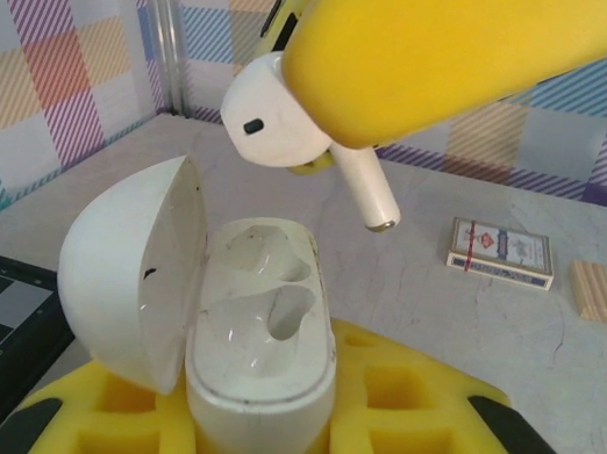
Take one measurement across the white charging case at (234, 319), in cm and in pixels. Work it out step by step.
Actual size ≈ 4.1 cm
Opposite edges: (84, 210), (334, 392)
Size in pixels = √((334 − 84)² + (392 − 210)²) = 309 px
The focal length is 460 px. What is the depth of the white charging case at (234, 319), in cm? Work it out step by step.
Depth = focal length × actual size ÷ size in pixels = 460 × 4.1 ÷ 309 = 6.1 cm
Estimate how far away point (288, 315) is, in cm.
6.6
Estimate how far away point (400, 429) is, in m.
0.054
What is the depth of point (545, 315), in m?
0.386
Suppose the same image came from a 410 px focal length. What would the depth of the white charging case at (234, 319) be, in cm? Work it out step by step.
Depth = focal length × actual size ÷ size in pixels = 410 × 4.1 ÷ 309 = 5.4 cm
